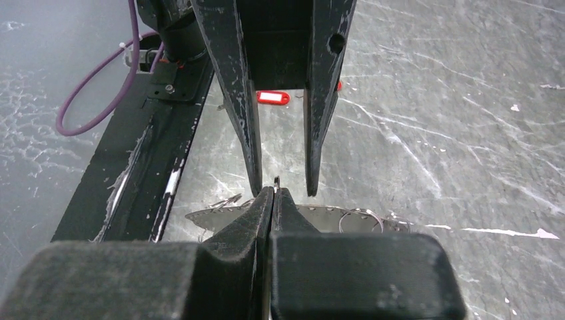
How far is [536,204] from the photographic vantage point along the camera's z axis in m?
0.330

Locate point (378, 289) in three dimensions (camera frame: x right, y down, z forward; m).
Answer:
(0.009, 0.014, 0.030)

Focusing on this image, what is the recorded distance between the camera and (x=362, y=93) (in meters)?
0.415

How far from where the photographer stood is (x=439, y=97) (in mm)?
409

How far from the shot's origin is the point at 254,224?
94mm

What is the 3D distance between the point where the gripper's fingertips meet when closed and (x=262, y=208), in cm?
3.8

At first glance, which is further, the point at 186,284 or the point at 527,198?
the point at 527,198

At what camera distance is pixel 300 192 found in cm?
34.2

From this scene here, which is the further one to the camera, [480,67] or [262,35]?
[480,67]

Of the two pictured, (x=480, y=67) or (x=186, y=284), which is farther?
(x=480, y=67)

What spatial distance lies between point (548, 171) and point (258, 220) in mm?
414

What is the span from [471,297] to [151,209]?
13.88 inches

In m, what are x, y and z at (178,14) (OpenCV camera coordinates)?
(-0.135, -0.179, 0.356)

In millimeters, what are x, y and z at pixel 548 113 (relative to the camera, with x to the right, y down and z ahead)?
(357, -62, 392)

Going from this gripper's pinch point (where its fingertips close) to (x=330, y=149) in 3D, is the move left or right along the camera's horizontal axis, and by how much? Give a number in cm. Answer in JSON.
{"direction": "right", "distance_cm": 6.1}

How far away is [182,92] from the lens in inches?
16.07

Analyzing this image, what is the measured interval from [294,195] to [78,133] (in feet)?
0.947

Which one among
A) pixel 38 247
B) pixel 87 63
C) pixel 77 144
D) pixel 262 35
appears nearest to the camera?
pixel 262 35

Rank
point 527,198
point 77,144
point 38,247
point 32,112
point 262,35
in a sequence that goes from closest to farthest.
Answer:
1. point 262,35
2. point 38,247
3. point 527,198
4. point 77,144
5. point 32,112

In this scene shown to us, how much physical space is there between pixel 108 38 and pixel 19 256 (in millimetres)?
350

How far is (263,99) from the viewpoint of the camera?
407 mm

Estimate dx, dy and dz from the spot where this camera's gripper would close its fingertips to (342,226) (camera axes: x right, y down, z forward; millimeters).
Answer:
(67, 56, 171)

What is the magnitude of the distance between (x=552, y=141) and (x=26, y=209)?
0.653 metres

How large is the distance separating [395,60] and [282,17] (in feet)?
1.146

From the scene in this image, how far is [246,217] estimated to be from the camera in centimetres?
10.2

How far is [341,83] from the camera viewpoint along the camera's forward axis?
0.424 m

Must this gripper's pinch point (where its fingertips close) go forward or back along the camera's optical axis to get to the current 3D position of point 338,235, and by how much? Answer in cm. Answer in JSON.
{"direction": "back", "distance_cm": 11.5}
